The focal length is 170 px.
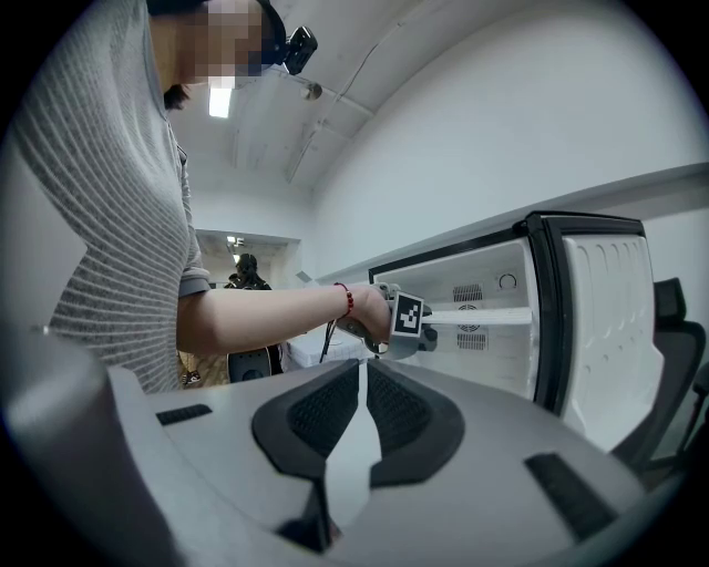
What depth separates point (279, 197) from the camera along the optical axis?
226.9 centimetres

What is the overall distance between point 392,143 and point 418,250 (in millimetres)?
984

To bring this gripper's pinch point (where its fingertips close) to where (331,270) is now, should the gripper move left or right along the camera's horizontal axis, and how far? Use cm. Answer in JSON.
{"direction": "left", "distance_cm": 28.8}

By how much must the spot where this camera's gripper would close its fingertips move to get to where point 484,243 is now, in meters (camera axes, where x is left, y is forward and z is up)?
(-0.235, 0.145, 0.120)

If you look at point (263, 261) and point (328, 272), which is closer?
point (328, 272)

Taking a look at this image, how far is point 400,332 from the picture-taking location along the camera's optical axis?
0.624 ft

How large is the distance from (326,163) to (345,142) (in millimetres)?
450

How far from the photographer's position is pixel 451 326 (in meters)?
0.494

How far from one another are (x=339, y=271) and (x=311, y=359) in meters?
1.014

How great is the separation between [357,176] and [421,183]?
2.785ft

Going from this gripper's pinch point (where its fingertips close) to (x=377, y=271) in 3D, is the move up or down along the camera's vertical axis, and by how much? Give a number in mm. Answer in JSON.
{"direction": "up", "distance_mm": 79}

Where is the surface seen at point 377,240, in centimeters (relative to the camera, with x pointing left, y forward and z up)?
(-17.7, 138.7, 33.8)

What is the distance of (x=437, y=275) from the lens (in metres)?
0.463

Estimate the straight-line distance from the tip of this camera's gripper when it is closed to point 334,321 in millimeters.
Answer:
147

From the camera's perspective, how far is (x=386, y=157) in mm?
1266

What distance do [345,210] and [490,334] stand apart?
175.1 centimetres

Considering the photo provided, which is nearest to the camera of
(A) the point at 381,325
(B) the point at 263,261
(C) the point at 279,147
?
(A) the point at 381,325

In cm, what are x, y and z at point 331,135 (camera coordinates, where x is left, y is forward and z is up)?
(29.8, 164.9, 176.6)

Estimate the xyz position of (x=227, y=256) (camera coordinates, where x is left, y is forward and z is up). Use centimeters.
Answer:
(398.9, 442.9, 76.0)

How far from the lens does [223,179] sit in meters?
1.766

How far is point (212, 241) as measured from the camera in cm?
365.8

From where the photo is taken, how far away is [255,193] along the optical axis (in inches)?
80.46

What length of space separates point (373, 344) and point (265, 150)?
276.4 cm

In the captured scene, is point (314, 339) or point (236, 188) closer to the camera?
point (314, 339)

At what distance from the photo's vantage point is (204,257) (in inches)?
158.15

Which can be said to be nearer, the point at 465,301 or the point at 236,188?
the point at 465,301

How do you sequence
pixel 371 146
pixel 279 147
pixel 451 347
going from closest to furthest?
pixel 451 347 → pixel 371 146 → pixel 279 147
